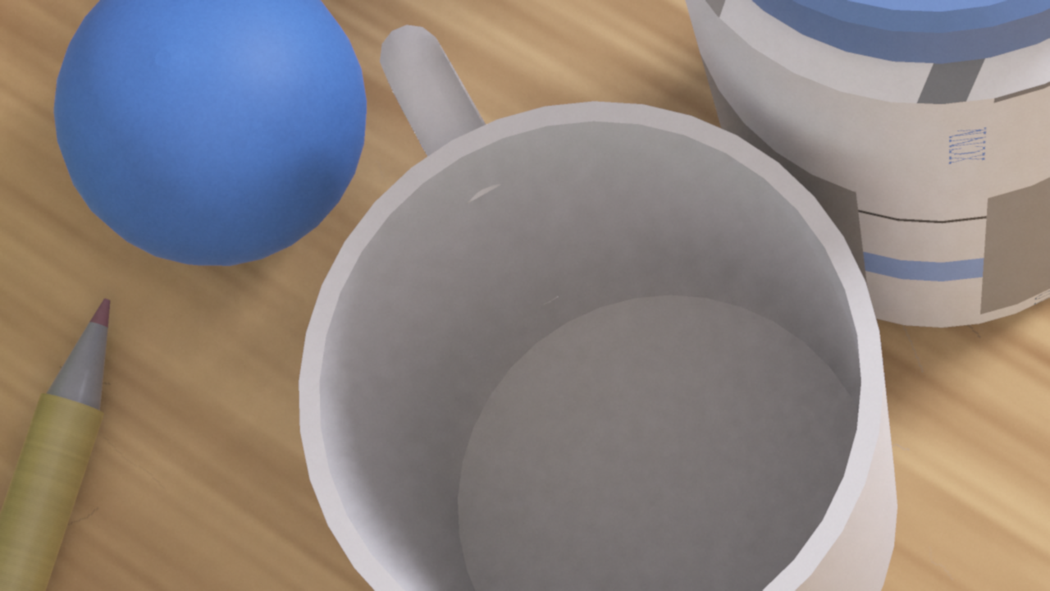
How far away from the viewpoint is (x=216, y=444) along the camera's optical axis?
44.5 centimetres

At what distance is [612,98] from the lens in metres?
0.449

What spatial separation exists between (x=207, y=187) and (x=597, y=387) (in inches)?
3.17

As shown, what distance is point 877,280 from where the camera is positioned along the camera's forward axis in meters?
0.397

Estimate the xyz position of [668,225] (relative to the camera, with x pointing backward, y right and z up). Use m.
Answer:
(-0.387, 0.024, 0.012)

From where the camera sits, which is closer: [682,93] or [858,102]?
[858,102]

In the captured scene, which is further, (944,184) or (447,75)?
(447,75)

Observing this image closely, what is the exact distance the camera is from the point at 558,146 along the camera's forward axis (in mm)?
348

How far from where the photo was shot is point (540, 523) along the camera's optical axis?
1.400ft

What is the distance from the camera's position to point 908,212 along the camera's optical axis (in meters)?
0.353

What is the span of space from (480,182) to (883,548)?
0.098 metres

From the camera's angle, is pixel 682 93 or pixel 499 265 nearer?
pixel 499 265

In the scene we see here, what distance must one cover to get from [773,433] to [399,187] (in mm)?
112

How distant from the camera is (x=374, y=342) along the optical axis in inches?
14.17

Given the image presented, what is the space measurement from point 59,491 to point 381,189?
8.3 cm

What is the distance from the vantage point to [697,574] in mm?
420

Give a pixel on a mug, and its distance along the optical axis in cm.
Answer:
[595, 361], 43.3 cm

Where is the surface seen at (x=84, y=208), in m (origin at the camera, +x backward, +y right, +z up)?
(-0.462, -0.086, 0.017)
